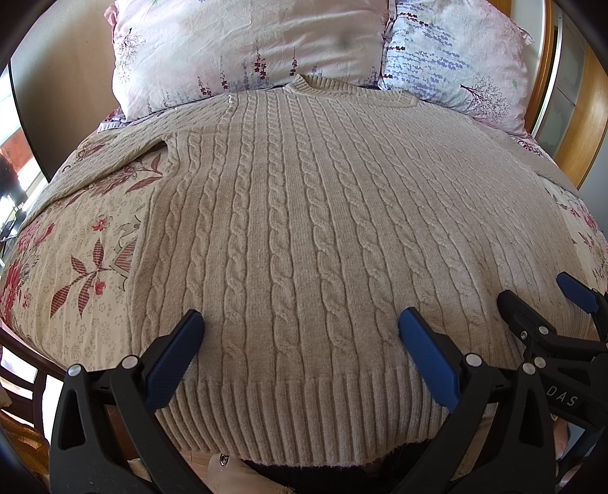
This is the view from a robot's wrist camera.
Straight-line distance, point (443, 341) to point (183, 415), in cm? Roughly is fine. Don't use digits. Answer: twelve centimetres
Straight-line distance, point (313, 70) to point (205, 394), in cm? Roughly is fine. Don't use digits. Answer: forty-four centimetres
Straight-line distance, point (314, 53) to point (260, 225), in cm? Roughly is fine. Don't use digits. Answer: thirty-four centimetres
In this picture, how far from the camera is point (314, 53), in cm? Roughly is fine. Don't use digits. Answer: twenty-eight centimetres
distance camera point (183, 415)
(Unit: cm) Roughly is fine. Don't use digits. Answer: eight centimetres
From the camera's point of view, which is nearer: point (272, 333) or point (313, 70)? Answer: point (272, 333)
